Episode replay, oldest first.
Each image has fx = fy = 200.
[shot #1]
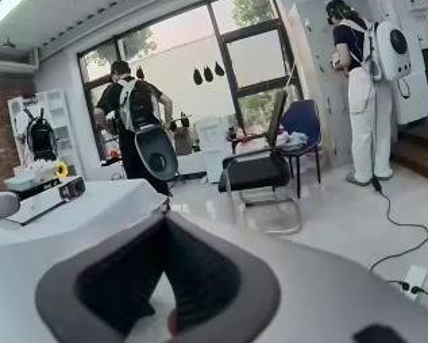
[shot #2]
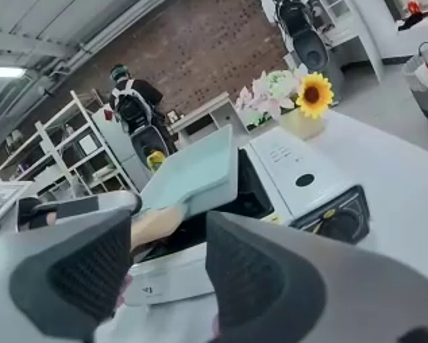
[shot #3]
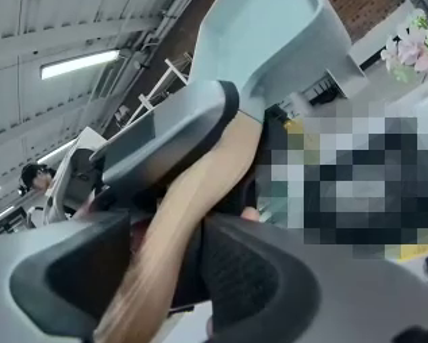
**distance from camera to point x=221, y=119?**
Around 8 centimetres.

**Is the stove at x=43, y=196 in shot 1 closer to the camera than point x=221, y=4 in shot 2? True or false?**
True.

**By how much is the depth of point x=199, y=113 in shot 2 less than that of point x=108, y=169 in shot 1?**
64 centimetres.

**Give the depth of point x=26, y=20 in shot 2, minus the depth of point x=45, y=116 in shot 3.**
-148 centimetres.

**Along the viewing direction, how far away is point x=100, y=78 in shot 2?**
Around 298 centimetres.

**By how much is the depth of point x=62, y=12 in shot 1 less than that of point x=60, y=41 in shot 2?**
36 centimetres.

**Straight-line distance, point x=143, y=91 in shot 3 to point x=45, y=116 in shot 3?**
Around 220 centimetres.

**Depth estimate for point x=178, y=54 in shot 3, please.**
Around 332 centimetres.

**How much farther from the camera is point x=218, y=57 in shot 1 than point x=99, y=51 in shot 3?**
63 centimetres.

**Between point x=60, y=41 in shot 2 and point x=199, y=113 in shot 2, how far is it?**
Around 264 centimetres.

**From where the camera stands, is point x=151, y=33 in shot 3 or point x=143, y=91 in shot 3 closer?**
Point x=151, y=33 in shot 3.

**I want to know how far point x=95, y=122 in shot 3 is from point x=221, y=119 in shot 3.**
Around 530 centimetres.

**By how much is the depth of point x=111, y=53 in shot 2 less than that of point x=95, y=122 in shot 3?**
156 centimetres.

